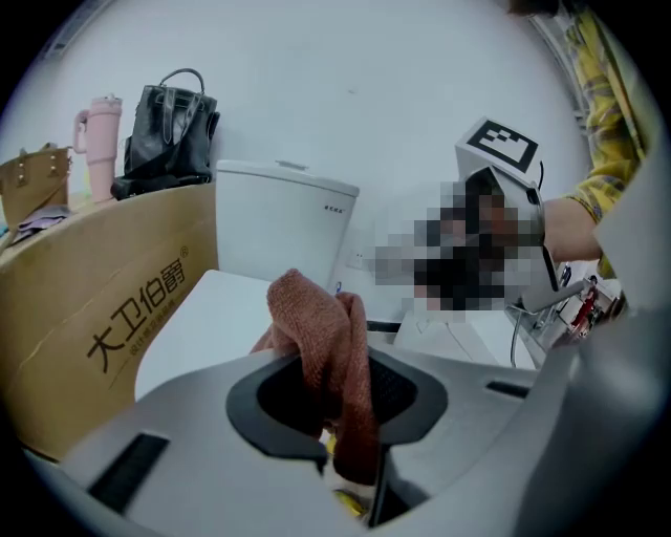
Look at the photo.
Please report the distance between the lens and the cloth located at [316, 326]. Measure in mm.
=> Roughly 78 millimetres.
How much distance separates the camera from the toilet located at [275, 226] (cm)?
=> Roughly 36.9 centimetres.
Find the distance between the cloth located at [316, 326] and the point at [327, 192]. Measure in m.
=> Roughly 0.333 metres.
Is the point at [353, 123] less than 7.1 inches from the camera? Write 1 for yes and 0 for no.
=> 0
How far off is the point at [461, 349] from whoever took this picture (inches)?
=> Roughly 16.1 inches.
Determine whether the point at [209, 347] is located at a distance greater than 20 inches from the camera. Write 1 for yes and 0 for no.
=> 0
